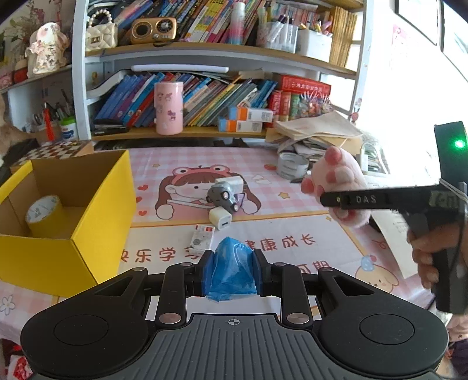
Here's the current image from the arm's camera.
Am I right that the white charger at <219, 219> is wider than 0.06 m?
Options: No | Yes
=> No
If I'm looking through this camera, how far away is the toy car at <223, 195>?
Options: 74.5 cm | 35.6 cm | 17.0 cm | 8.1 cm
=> 35.6 cm
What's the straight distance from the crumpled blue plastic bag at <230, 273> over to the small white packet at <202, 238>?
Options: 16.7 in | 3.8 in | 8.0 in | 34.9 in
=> 8.0 in
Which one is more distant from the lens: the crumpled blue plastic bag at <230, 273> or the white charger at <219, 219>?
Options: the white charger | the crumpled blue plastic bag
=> the white charger
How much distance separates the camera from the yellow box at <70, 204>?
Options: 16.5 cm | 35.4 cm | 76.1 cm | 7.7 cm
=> 35.4 cm
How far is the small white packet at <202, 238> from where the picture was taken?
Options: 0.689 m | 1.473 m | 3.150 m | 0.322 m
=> 0.322 m
